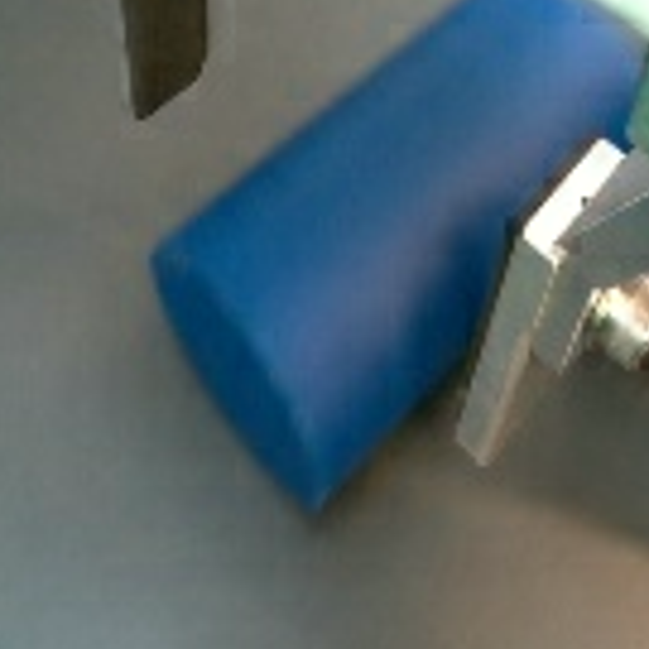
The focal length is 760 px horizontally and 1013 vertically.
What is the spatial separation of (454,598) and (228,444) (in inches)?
2.02

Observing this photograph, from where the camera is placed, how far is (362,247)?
137mm

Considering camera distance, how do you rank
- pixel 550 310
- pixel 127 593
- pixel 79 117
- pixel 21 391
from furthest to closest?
pixel 79 117 → pixel 21 391 → pixel 127 593 → pixel 550 310

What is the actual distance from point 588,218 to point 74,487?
0.343 ft

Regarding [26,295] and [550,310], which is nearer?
[550,310]

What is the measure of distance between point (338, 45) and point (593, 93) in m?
0.081

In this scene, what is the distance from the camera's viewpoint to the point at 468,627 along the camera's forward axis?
142 millimetres

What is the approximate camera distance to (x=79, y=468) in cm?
15.4

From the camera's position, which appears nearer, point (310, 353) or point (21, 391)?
point (310, 353)

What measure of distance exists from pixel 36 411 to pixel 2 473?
13mm

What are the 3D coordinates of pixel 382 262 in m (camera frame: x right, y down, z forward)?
(0.010, -0.008, 0.137)

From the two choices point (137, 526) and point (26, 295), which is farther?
point (26, 295)

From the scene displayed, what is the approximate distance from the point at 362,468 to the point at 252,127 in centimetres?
8.3

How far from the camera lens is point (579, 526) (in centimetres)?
15.2

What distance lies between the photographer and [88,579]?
0.142 m

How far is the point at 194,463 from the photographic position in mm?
155

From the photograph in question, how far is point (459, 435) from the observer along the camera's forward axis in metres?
0.145

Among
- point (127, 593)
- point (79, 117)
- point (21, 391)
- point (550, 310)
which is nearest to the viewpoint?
point (550, 310)

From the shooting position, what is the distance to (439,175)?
0.480 ft

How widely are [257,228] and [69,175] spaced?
0.262ft

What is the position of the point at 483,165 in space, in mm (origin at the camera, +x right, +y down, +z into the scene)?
(30, -23, 150)

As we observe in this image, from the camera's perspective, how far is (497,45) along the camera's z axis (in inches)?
6.43

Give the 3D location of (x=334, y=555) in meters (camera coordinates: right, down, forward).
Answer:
(0.002, 0.034, 0.147)
